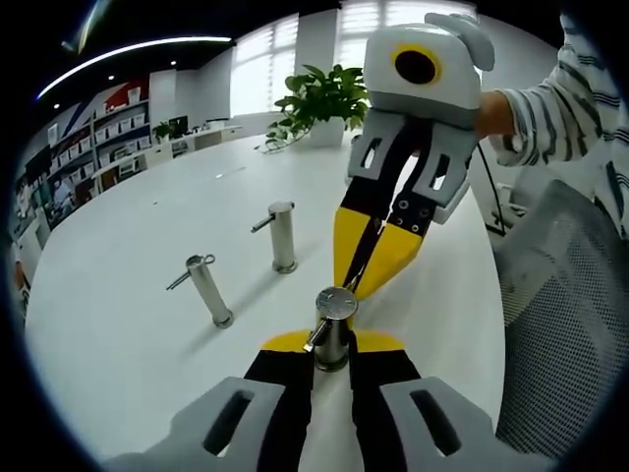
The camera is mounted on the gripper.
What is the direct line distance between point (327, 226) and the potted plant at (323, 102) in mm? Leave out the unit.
615
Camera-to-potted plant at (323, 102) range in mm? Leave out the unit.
646
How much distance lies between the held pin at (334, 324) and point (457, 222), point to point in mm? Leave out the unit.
313
